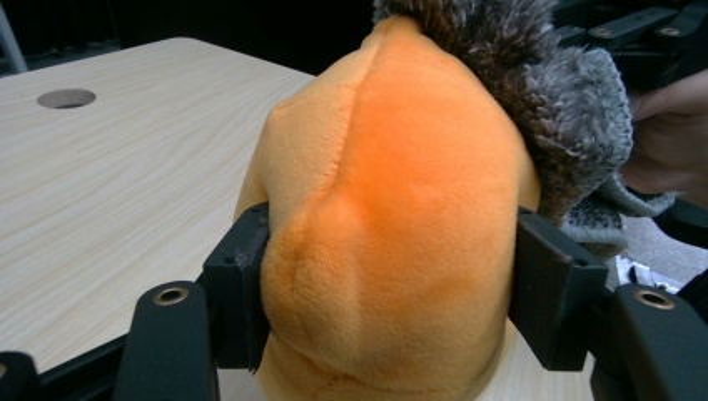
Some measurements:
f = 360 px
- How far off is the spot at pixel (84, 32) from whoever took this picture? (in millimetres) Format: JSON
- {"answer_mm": 1894}
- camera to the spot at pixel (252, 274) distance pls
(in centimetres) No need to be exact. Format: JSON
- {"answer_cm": 7}
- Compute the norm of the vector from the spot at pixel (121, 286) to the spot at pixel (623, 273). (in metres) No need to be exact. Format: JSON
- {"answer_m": 1.55}
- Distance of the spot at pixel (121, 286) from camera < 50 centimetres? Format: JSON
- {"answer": true}
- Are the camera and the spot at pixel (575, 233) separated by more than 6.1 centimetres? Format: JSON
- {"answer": true}
